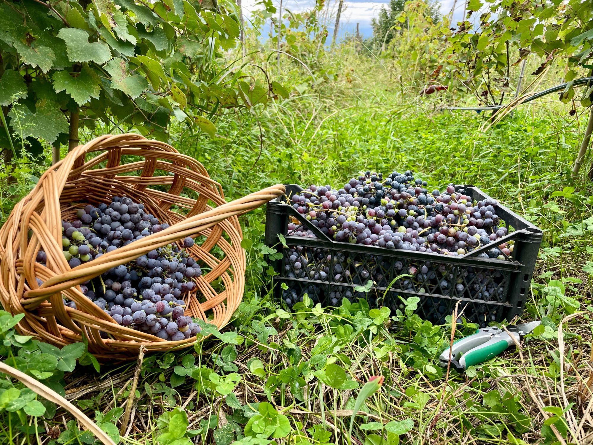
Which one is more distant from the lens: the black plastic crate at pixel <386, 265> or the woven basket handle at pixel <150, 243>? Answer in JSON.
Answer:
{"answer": "black plastic crate"}
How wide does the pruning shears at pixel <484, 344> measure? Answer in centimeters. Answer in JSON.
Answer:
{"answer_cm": 5}
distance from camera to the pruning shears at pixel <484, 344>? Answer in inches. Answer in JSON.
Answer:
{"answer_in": 32}
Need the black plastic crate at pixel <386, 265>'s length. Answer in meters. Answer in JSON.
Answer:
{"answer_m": 0.46}
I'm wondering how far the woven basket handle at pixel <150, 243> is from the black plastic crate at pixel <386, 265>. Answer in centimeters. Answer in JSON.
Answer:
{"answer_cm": 43}
